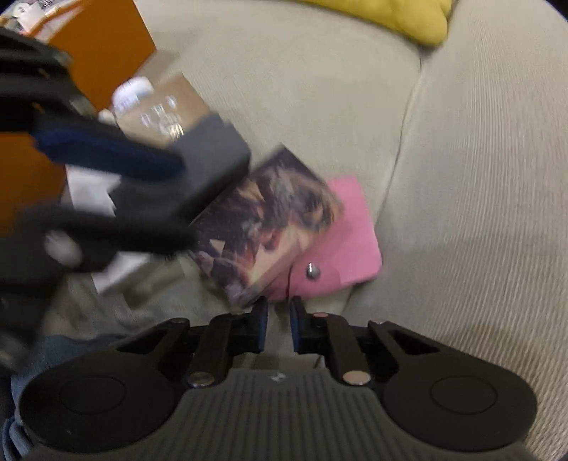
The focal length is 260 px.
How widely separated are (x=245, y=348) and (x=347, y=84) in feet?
0.763

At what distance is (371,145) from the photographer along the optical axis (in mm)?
197

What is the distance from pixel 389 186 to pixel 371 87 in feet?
0.342

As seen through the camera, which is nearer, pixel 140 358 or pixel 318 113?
pixel 140 358

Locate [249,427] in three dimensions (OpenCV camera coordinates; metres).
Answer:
(-0.007, 0.036, 0.042)

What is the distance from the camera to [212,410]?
45mm

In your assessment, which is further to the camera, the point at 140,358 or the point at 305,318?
the point at 305,318

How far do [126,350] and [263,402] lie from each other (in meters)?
0.047

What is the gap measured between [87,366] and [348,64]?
29.4 centimetres

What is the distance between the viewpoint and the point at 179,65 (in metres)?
0.220

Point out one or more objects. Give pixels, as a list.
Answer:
- orange box (103, 42)

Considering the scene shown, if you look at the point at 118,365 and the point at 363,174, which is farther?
the point at 363,174

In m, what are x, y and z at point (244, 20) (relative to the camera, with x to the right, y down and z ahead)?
(-0.054, -0.281, 0.240)

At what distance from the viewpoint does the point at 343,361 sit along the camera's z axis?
66mm

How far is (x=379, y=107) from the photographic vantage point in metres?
0.204

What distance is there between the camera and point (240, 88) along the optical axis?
0.209 metres

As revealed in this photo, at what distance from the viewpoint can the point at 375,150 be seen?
197mm

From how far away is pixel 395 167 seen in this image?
0.649 feet
